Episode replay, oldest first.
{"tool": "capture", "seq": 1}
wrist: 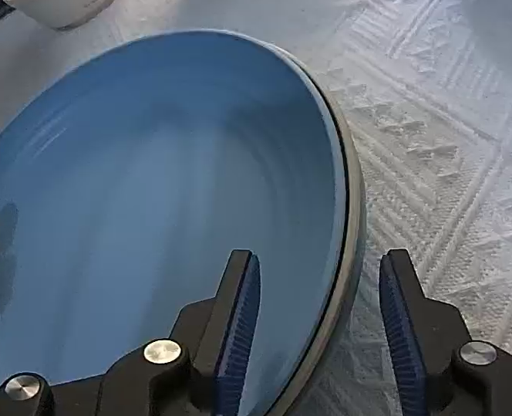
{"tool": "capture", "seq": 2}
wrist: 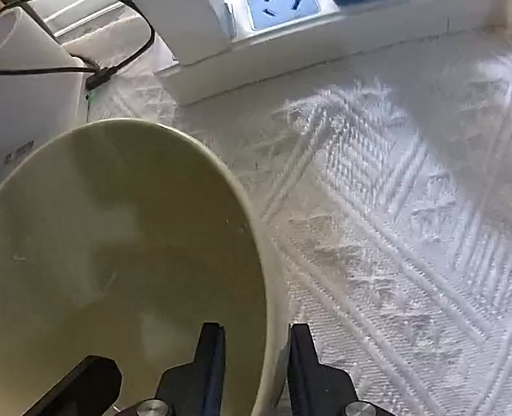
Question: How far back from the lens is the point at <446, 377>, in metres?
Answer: Roughly 0.115 metres.

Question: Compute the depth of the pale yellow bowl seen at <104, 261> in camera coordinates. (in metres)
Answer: Roughly 0.145 metres.

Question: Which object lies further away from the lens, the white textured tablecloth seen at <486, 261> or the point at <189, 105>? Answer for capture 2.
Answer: The point at <189, 105>.

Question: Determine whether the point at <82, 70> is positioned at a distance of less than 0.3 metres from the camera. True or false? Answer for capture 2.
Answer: True.

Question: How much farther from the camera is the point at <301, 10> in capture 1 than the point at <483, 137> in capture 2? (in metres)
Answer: 0.098 metres.

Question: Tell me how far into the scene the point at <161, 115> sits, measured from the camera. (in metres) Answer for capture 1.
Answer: Roughly 0.205 metres.

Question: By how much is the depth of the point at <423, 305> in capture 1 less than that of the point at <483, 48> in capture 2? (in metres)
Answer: 0.067 metres.

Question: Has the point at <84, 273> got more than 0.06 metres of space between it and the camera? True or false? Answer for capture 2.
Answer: True.

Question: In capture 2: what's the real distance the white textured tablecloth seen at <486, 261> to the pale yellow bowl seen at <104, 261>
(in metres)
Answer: Roughly 0.143 metres.

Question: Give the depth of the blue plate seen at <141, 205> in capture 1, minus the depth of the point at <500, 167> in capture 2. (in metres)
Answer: 0.053 metres.

